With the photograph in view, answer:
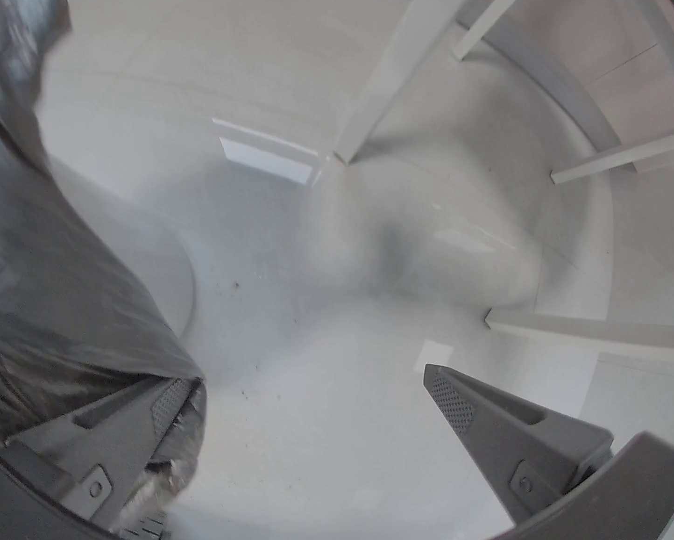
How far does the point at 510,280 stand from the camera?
1.201 ft

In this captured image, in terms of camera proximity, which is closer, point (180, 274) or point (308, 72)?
point (180, 274)

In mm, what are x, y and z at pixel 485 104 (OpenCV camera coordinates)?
(291, -301, 361)

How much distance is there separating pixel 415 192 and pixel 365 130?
0.430 feet

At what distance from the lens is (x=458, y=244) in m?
0.336

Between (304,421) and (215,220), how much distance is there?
0.272 m

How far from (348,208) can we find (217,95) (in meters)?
0.234

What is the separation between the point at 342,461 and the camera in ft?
0.980

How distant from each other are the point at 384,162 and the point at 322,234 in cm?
13.2

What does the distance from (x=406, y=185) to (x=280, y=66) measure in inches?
9.74

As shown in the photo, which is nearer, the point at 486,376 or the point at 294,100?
the point at 294,100

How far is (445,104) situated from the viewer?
335 millimetres

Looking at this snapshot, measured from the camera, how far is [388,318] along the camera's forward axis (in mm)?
310

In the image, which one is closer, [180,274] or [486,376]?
[180,274]

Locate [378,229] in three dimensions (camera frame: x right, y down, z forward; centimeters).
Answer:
(5.3, -5.1, 30.5)

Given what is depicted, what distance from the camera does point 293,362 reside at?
27.9cm

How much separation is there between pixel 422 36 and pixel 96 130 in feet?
1.318

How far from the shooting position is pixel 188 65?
234 millimetres

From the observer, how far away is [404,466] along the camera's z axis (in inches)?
12.87

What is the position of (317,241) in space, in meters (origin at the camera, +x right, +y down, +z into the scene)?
(-0.022, -0.034, 0.285)

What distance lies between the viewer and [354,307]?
29.8 cm
